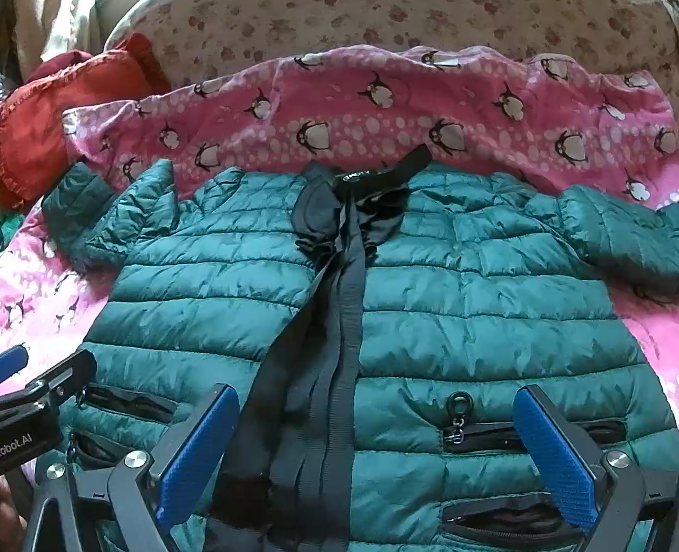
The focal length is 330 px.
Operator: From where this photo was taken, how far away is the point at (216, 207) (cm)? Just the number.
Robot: 38.6
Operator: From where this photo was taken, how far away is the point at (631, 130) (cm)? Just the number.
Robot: 31.5
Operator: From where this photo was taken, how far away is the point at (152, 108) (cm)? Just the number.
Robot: 48.7
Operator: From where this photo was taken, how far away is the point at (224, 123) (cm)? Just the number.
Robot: 48.6
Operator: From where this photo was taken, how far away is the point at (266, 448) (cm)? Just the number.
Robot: 15.1
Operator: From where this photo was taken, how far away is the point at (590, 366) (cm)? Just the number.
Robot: 15.3
